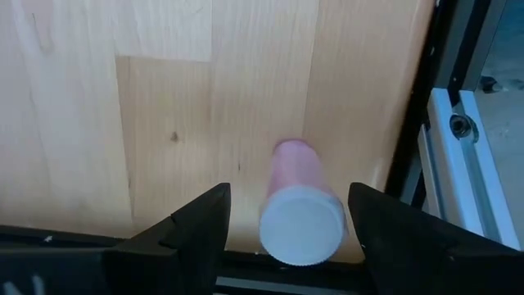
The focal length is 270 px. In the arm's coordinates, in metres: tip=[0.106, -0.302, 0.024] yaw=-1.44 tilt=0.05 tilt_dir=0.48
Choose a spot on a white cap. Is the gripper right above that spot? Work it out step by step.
White cap: pixel (299, 204)
Where the gripper would land: (288, 196)
Offset right in the picture ≈ 0.001 m
Offset up in the picture ≈ 0.011 m (measured parallel to the ground, though from here the point appears below the landing spot)
Picture right, in the arm's axes = (cos(yaw), sin(yaw)) = (cos(-1.44), sin(-1.44)) = (0.130, -0.991)
Picture up, in the arm's axes = (-sin(yaw), cos(yaw)) = (0.991, 0.130)
Move = offset right * picture right + offset up * picture up = 0.001 * (0.130, -0.991) + 0.011 * (0.991, 0.130) = (0.011, 0.000) m
New position = tip + move = (0.106, -0.302) + (0.011, 0.000) = (0.117, -0.302) m
Distance to move = sqrt(0.011^2 + 0.000^2) = 0.011 m
Lined up (within 0.02 m)? 0.011 < 0.02, so yes
